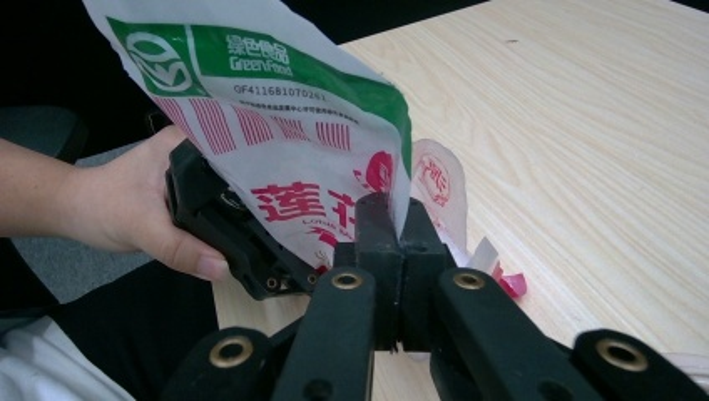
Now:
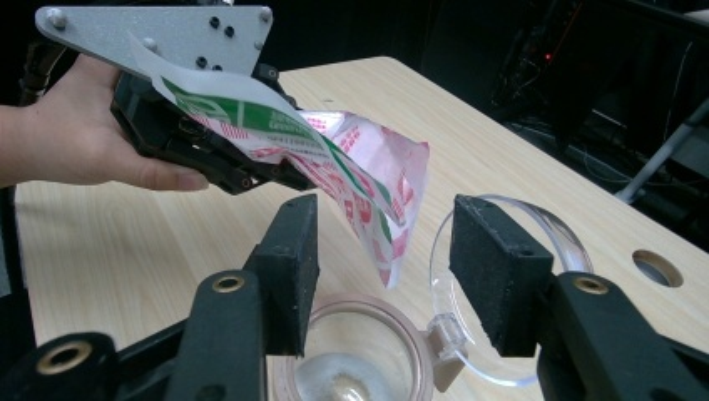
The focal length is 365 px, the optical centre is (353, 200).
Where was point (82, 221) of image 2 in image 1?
hidden
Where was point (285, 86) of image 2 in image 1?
[453, 29]
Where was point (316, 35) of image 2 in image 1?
out of view
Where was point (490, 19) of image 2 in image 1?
out of view
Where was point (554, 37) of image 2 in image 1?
out of view
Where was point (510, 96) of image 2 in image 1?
out of view
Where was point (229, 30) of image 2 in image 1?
out of view
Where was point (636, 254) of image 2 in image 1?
out of view
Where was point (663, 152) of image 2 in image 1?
out of view
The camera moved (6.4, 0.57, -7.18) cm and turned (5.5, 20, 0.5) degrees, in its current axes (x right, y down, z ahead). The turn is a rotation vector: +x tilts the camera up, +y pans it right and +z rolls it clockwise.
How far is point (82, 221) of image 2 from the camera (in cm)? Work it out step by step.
Match in image 1: hidden, so can't triangulate
Depth ≈ 33.0 cm
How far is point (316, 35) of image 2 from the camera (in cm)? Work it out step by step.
Match in image 1: out of view, so can't triangulate
Depth ≈ 135.7 cm
